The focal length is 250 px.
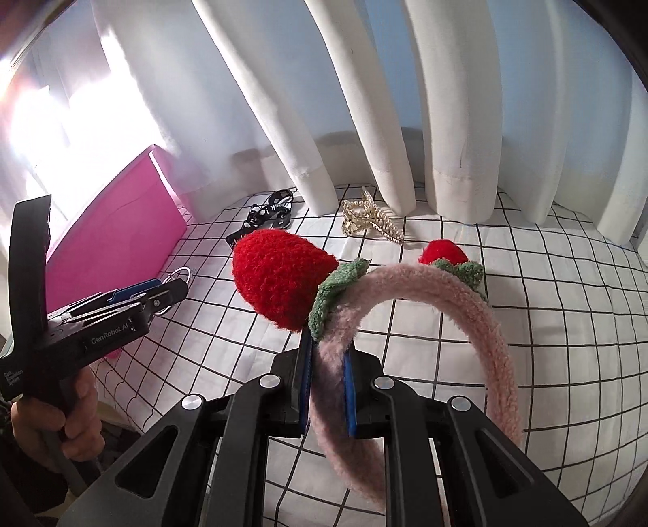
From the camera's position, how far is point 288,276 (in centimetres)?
11.7

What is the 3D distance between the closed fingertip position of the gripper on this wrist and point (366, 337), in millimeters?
95

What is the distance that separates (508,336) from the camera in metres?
0.172

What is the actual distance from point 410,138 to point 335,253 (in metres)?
0.191

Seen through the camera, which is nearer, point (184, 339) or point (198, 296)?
point (184, 339)

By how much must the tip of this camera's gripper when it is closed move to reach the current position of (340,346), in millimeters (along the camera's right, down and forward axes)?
(5, -8, -30)

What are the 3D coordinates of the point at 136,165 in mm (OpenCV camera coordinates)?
(-299, -177, 280)

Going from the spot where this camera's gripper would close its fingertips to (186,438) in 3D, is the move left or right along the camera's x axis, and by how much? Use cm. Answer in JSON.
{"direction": "left", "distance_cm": 3.9}

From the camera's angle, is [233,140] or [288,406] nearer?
[288,406]

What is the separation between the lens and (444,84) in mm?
147

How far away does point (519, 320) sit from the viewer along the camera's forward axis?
177 mm

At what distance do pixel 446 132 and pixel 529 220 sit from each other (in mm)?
167

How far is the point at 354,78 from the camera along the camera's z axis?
17.3 cm

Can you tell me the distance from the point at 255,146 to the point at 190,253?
8.31 inches

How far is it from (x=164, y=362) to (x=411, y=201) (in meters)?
0.368

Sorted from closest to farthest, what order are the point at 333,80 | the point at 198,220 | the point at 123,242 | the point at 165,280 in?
the point at 333,80
the point at 123,242
the point at 165,280
the point at 198,220

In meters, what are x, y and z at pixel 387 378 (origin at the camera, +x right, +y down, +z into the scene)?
(0.022, 0.035, 0.079)

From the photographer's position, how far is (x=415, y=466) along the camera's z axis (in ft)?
0.144

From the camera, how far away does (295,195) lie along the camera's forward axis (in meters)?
0.394

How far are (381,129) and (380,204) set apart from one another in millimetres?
122

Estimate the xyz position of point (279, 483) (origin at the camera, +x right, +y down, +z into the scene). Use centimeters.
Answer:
(-3.6, 16.6, 14.6)

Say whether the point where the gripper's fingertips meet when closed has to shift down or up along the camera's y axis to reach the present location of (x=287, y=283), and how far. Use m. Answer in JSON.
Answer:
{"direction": "up", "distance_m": 0.033}

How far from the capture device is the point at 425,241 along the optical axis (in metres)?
0.263

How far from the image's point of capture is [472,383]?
0.528 feet

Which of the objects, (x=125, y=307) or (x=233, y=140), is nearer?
(x=125, y=307)

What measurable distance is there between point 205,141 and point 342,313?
0.393 meters

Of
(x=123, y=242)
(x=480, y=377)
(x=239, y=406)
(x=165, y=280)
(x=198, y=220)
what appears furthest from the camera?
(x=198, y=220)
